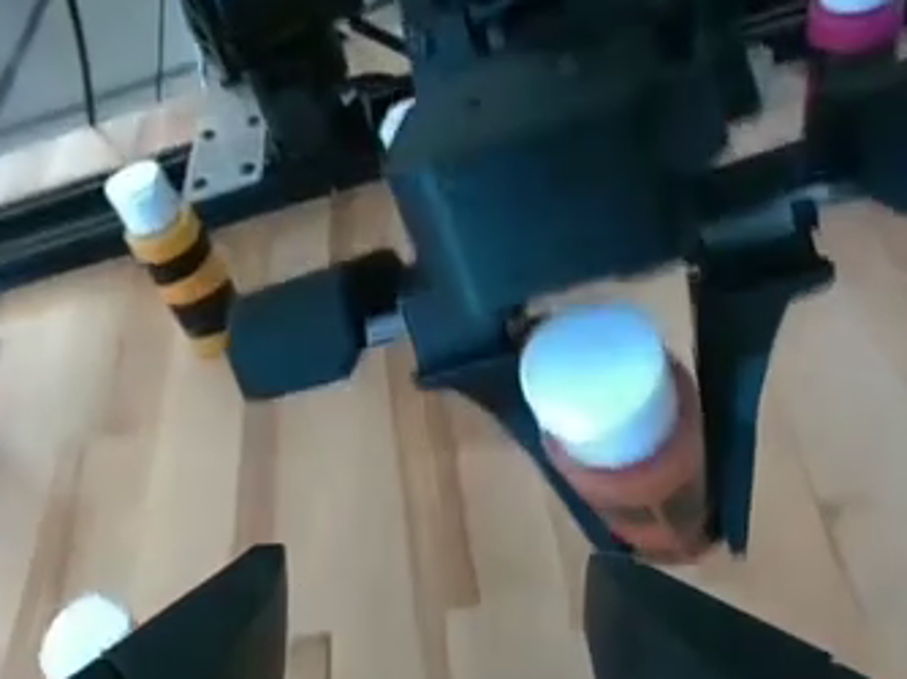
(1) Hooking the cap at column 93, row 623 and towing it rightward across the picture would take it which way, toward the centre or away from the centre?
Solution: Toward the centre.
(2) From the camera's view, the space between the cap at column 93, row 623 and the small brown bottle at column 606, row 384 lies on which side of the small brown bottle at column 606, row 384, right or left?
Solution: Left.
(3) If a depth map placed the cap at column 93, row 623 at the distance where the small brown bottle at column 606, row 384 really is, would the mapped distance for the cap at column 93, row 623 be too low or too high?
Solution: Too low.
